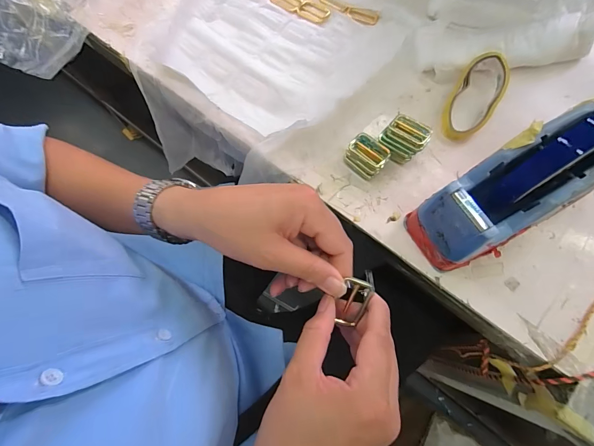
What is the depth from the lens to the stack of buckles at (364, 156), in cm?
37.5
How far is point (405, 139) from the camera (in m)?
0.35
